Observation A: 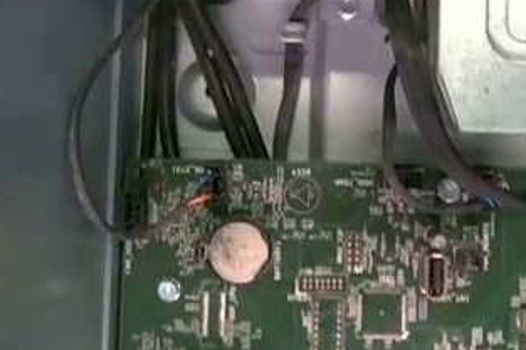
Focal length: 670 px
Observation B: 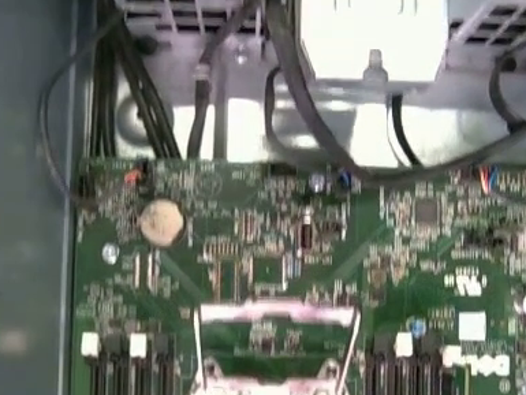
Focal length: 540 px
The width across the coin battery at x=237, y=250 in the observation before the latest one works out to 20 mm.
